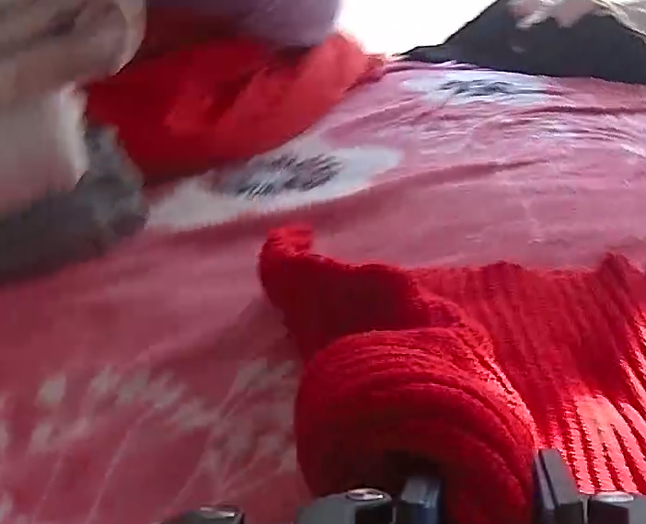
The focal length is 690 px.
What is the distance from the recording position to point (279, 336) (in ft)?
1.180

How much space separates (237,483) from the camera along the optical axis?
27.2cm

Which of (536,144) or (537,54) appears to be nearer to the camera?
(536,144)

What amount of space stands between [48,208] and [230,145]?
8.75 inches

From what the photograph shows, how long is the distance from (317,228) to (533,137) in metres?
0.331

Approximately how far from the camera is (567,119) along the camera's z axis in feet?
2.475

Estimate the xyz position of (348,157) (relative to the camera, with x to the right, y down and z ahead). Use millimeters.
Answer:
(22, -97, 641)

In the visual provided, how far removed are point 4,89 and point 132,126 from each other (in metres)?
0.181

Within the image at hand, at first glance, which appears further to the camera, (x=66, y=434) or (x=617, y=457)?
(x=66, y=434)

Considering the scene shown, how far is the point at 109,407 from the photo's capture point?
12.37 inches

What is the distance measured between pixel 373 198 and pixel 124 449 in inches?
11.44

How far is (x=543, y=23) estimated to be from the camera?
103.5 centimetres

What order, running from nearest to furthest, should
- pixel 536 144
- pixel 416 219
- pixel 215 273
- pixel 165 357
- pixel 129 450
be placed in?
pixel 129 450 → pixel 165 357 → pixel 215 273 → pixel 416 219 → pixel 536 144

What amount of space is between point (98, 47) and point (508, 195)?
32.5cm

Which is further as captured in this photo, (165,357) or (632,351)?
(165,357)

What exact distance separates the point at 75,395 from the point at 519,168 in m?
0.427

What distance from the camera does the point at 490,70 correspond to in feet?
3.696

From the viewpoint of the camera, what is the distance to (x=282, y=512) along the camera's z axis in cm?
25.8

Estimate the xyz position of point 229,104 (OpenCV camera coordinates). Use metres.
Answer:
(-0.091, -0.146, 0.629)

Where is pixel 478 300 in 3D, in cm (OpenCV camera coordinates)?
(8.1, 2.0, 35.3)

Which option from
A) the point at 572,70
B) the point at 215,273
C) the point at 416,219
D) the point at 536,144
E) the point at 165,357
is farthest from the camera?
the point at 572,70

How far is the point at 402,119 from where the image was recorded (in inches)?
29.89

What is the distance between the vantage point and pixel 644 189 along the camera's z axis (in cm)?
55.2
